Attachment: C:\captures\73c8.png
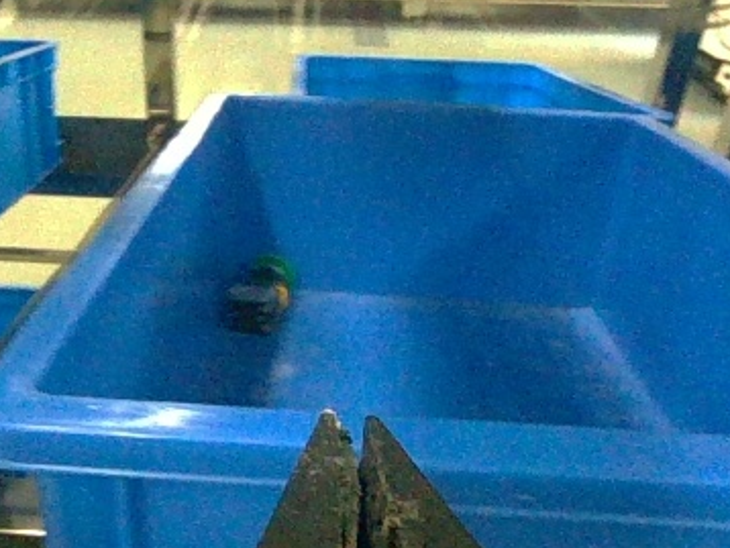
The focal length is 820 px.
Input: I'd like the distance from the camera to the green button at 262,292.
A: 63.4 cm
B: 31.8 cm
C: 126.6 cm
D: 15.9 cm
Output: A
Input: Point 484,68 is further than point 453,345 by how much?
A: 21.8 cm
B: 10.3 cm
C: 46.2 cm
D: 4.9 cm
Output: C
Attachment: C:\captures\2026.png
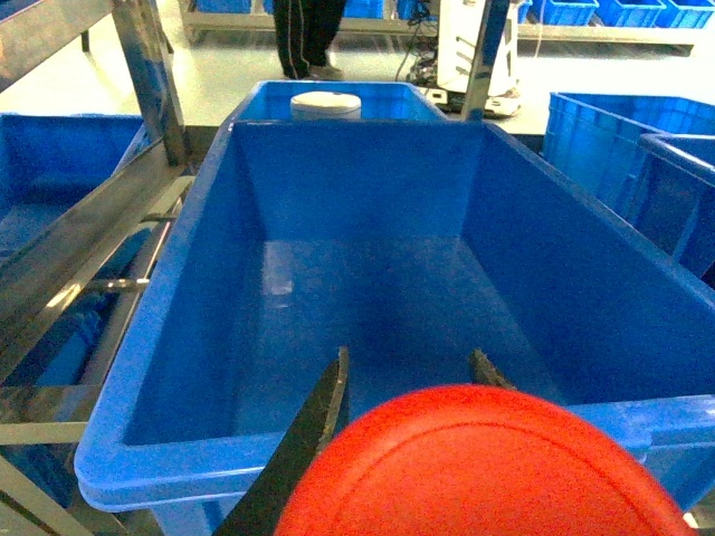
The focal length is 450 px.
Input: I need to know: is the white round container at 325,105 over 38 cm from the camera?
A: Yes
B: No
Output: A
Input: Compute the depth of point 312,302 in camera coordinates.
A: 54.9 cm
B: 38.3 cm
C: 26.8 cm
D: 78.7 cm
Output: A
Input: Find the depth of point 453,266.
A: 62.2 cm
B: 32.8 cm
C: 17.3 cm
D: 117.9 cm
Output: A
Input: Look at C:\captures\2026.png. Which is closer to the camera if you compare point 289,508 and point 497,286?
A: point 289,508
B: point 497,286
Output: A
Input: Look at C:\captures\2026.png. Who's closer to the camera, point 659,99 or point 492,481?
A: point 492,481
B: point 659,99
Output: A
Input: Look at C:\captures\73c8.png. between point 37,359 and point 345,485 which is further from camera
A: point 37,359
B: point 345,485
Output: A
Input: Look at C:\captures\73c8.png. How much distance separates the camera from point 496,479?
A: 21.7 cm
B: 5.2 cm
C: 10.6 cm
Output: A
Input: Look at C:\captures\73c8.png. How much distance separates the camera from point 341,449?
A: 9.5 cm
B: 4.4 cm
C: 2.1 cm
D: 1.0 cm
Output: A
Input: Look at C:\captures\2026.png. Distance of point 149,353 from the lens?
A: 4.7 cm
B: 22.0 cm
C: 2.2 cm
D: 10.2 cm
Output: B
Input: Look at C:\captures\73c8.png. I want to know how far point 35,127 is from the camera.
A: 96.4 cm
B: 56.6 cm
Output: A
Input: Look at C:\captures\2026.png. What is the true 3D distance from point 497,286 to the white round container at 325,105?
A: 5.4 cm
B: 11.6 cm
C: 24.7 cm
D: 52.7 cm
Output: D
